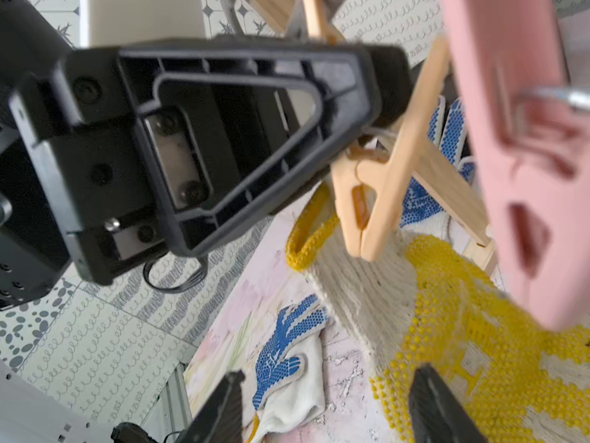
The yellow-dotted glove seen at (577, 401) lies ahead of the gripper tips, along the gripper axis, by 5.4 centimeters.
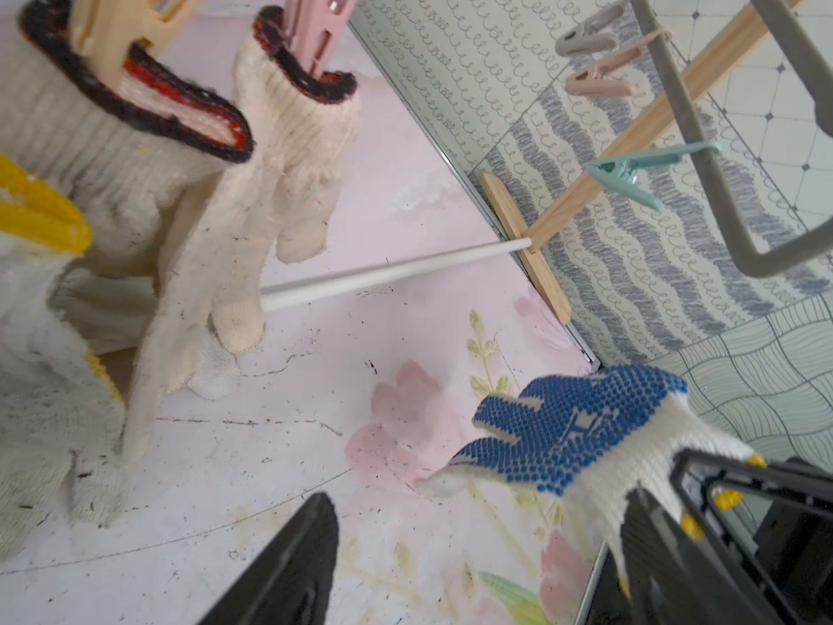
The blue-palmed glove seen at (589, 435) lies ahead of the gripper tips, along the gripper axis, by 8.5 centimeters.
